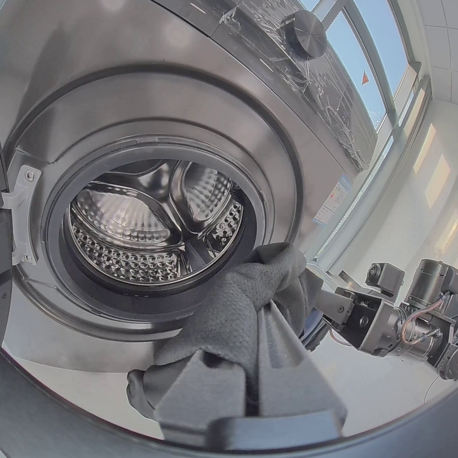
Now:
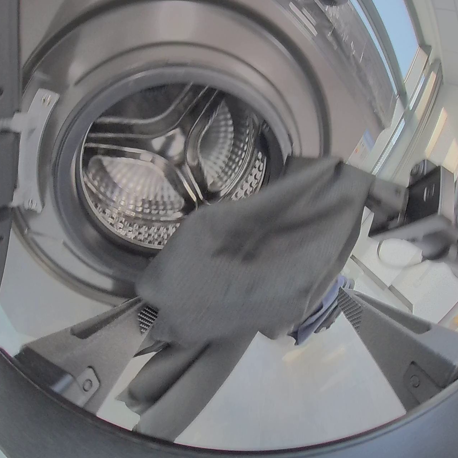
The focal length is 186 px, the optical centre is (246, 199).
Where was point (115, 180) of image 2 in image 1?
[102, 211]
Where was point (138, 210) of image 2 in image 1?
[125, 238]
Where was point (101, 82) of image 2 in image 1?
[78, 160]
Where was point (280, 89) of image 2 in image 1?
[251, 152]
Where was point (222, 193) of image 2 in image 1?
[206, 223]
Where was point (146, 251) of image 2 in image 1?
[131, 288]
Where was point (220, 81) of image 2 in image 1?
[190, 153]
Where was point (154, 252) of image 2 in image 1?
[139, 289]
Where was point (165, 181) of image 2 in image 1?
[152, 213]
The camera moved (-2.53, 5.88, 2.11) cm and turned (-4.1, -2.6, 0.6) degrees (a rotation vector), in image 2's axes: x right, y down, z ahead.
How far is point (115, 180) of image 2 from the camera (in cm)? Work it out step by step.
Match in image 1: (102, 211)
Lens distortion: too large to triangulate
Estimated depth ≈ 42.1 cm
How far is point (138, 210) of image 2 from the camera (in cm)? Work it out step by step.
Match in image 1: (125, 238)
Lens distortion: too large to triangulate
Estimated depth ≈ 46.8 cm
